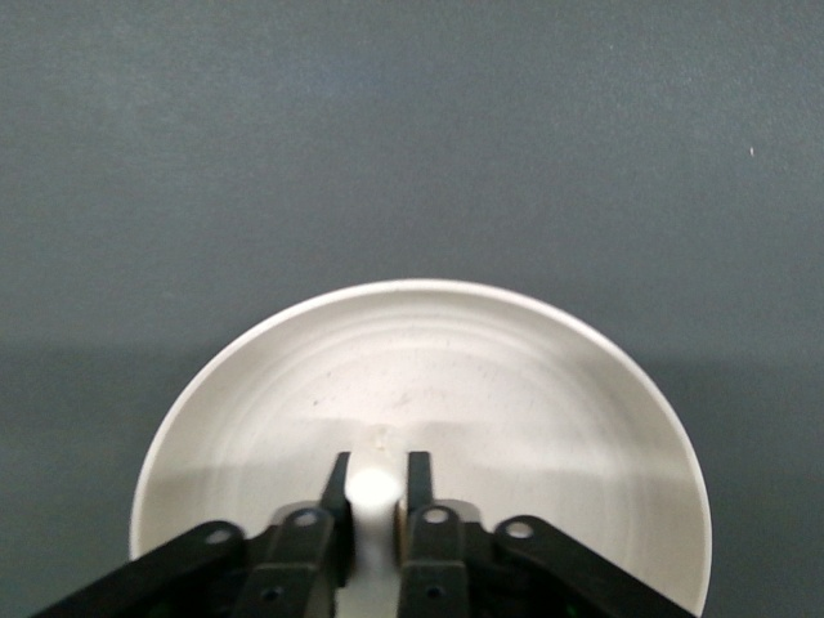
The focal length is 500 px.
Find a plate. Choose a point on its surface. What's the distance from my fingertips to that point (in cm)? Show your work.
Where the fingertips would meet: at (384, 503), depth ≈ 16.4 cm
Plate: at (538, 421), depth ≈ 18.5 cm
Forward = object depth - fingertip depth = 18.5 - 16.4 = 2.1 cm
Right of the fingertips ≈ 5.6 cm
Down from the fingertips ≈ -2.2 cm
Total distance = √(forward² + right² + down²) = √(2.1² + 5.6² + (-2.2)²) = 6.4 cm
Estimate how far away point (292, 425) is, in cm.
18.5
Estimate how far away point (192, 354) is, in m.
0.19
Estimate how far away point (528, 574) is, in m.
0.10
